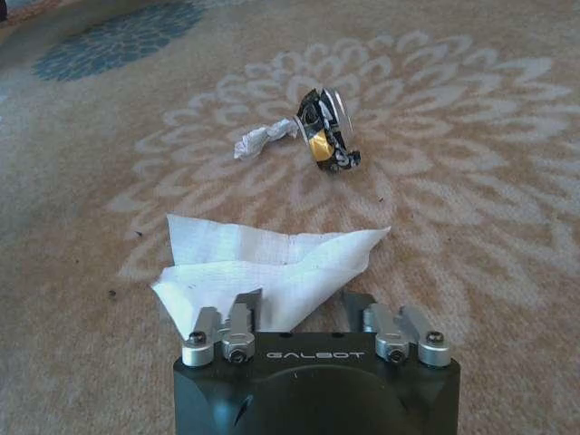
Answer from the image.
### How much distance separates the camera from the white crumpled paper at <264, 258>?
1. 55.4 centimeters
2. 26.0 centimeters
2.

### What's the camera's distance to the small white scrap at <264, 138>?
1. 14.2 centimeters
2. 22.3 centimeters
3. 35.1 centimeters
3.

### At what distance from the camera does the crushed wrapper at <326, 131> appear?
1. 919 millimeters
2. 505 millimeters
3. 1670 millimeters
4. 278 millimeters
4.

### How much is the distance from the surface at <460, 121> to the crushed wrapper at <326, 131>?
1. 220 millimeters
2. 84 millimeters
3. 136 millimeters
3.

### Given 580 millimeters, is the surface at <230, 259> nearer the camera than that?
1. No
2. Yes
2.

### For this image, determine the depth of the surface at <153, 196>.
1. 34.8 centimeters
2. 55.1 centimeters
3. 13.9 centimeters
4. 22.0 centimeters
1.

